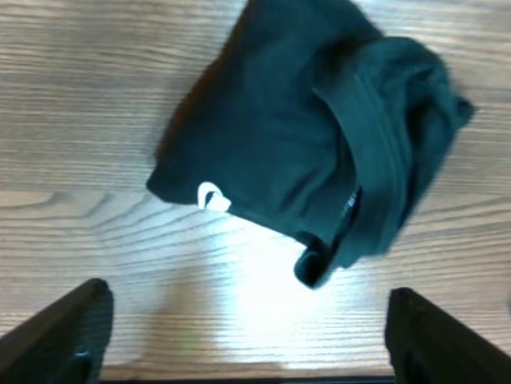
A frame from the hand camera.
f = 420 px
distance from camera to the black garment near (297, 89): 24.6cm
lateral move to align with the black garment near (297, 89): right 2.7cm
